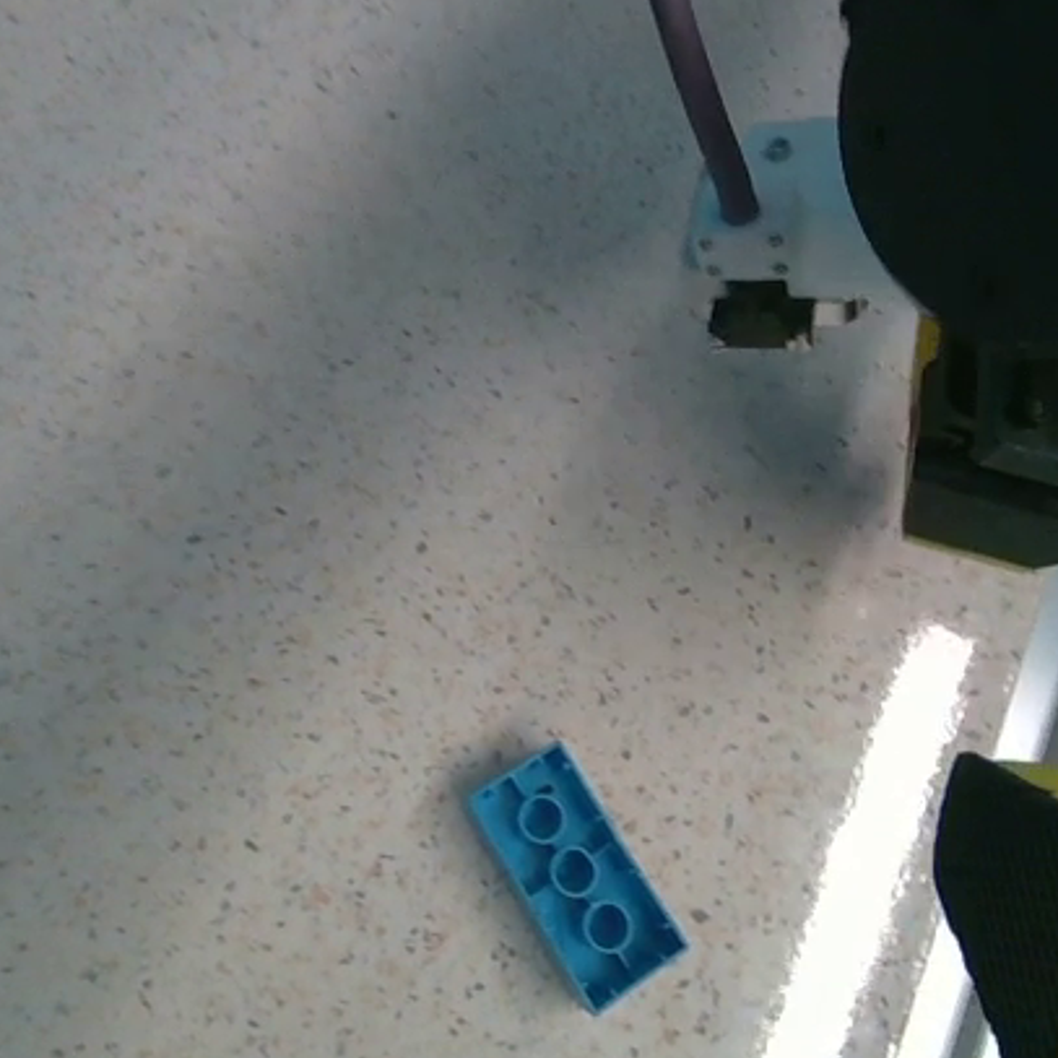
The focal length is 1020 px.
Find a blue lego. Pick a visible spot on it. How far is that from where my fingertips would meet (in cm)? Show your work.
Where the fingertips would meet: at (450, 812), depth ≈ 9.3 cm
Blue lego: at (606, 929), depth ≈ 27.3 cm
Forward = object depth - fingertip depth = 27.3 - 9.3 = 18.0 cm
Right of the fingertips ≈ 4.5 cm
Down from the fingertips ≈ 9.8 cm
Total distance = √(forward² + right² + down²) = √(18.0² + 4.5² + 9.8²) = 21.0 cm
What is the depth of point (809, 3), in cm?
44.1
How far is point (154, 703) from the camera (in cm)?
31.0
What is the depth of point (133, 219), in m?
0.381
